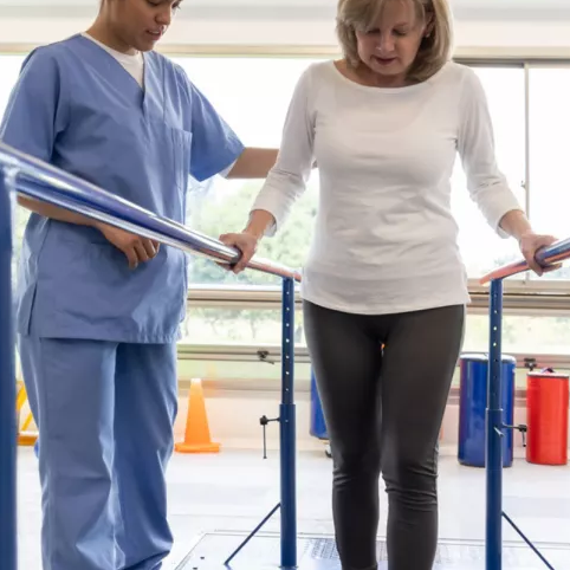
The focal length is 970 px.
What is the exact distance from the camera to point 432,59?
1.67 meters

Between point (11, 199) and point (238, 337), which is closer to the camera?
point (11, 199)

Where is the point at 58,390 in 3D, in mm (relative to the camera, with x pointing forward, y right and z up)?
(1677, -391, -183)

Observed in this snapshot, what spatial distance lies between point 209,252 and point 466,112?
1.68ft

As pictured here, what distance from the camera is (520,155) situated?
16.8 ft

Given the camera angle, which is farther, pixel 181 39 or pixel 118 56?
pixel 181 39

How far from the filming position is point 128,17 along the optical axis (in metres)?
1.74

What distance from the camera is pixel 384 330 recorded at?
1.69m

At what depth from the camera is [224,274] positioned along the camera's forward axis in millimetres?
5406

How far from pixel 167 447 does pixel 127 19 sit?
0.83 metres

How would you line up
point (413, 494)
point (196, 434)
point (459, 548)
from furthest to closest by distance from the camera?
point (196, 434) > point (459, 548) > point (413, 494)

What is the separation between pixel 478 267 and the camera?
5.21 m

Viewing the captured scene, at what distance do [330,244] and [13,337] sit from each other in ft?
2.92

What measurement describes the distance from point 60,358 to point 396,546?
67 centimetres

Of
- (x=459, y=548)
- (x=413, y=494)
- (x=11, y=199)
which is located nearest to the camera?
(x=11, y=199)

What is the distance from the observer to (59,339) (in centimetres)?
170

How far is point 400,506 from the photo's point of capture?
5.40 feet

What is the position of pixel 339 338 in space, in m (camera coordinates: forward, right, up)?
(1.70, 0.10, -0.09)

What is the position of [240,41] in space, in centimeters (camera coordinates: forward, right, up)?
(517, -24, 130)

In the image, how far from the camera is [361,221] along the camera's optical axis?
1.66 metres

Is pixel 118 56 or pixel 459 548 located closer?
pixel 118 56

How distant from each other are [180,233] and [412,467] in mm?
557

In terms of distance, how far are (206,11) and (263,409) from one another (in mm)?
2124
